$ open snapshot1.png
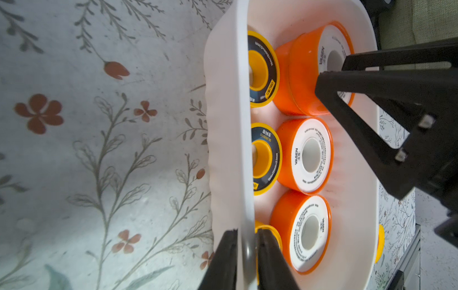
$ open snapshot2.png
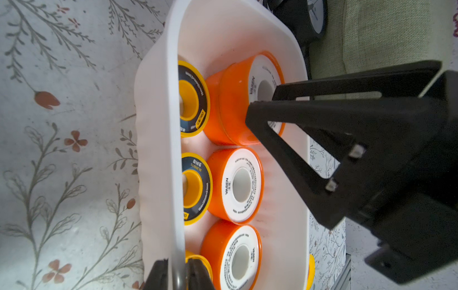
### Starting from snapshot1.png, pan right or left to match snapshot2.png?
Right

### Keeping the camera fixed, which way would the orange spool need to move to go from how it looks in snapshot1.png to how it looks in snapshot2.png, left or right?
Left

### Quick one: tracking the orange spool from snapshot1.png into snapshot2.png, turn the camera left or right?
Left

